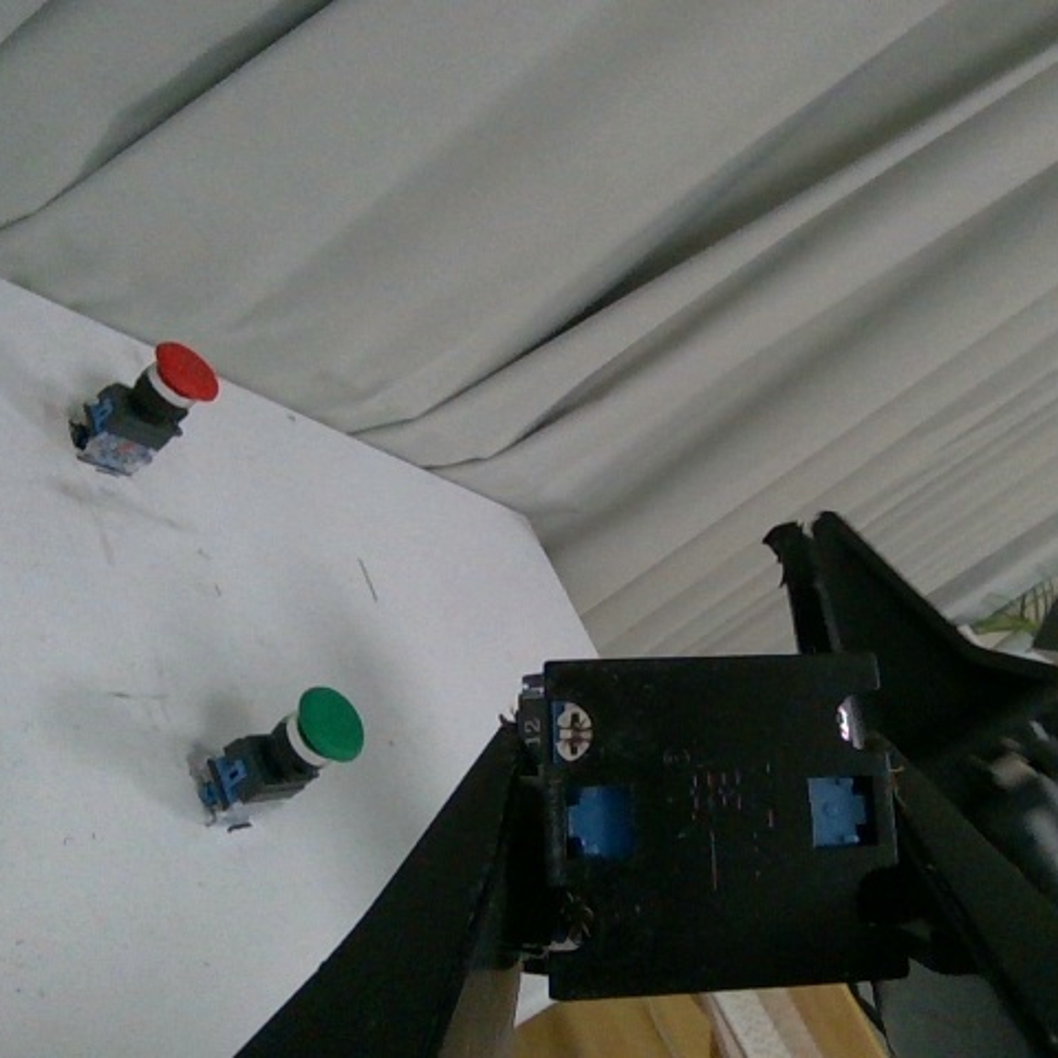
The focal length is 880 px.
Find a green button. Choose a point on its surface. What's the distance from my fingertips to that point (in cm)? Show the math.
Where the fingertips would meet: at (680, 726), depth: about 10.2 cm
Green button: at (329, 726), depth: about 40.6 cm
Ahead = object depth - fingertip depth = 40.6 - 10.2 = 30.4 cm
Right of the fingertips: about -13.5 cm
Down from the fingertips: about 6.4 cm
Total distance = sqrt(ahead^2 + right^2 + down^2) = sqrt(30.4^2 + (-13.5)^2 + 6.4^2) = 33.9 cm
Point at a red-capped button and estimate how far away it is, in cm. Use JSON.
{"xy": [184, 369], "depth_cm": 47.2}
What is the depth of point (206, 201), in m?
0.498
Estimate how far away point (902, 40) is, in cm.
63.4
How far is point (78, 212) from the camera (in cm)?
47.7
